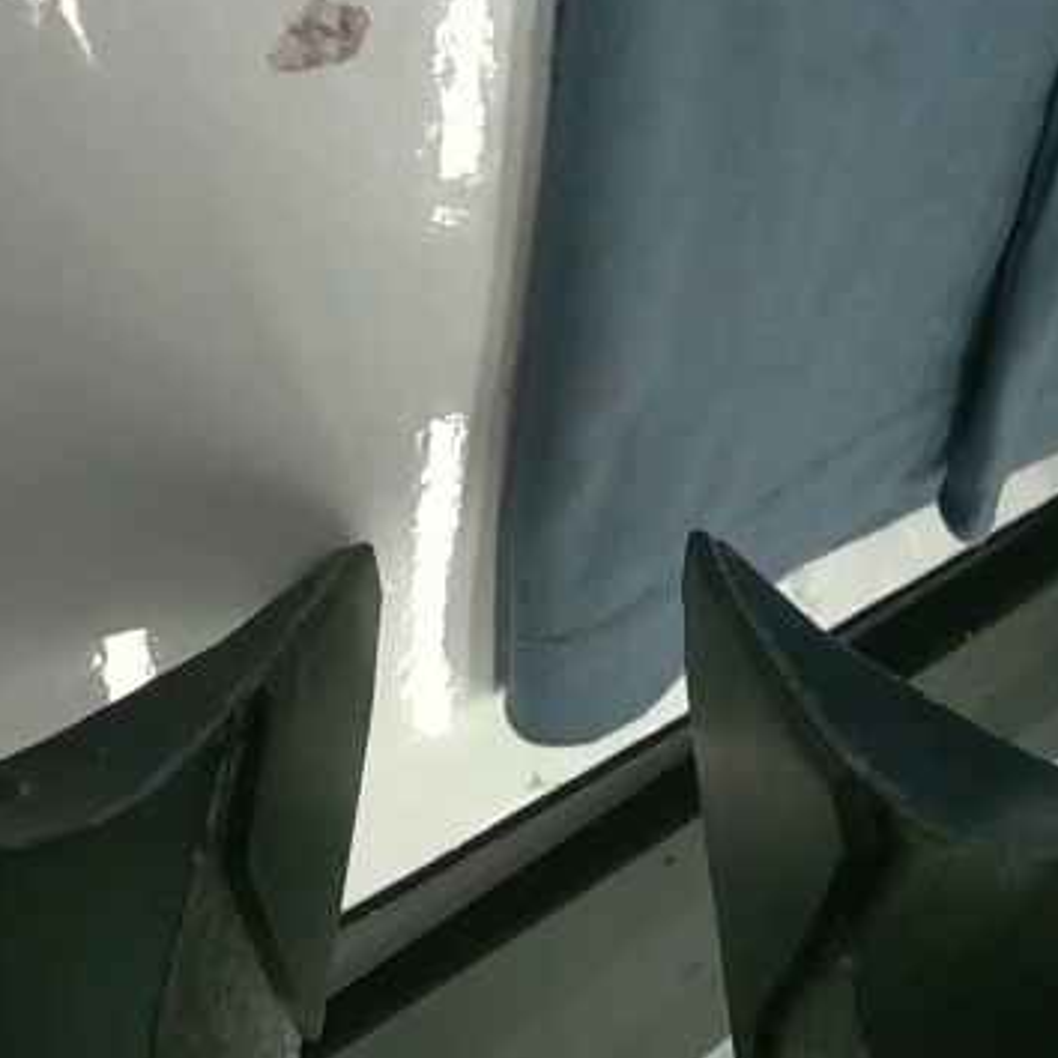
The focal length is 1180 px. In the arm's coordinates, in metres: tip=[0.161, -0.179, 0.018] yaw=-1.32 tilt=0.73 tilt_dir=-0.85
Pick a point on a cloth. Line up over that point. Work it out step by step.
Cloth: at (972, 7)
Spot straight below the gripper: (456, 511)
Gap right in the image ≈ 0.097 m
Gap up in the image ≈ 0.053 m
Image right, in the arm's axes = (cos(yaw), sin(yaw)) = (cos(-1.32), sin(-1.32)) = (0.248, -0.969)
Image up, in the arm's axes = (-sin(yaw), cos(yaw)) = (0.969, 0.248)
Move = gap right * image right + gap up * image up = 0.097 * (0.248, -0.969) + 0.053 * (0.969, 0.248) = (0.075, -0.081) m
Goal = tip + move = (0.161, -0.179) + (0.075, -0.081) = (0.236, -0.260) m
Length of the move = sqrt(0.075^2 + (-0.081)^2) = 0.110 m
Already lined up (within 0.02 m)? 0.110 >= 0.02, so no
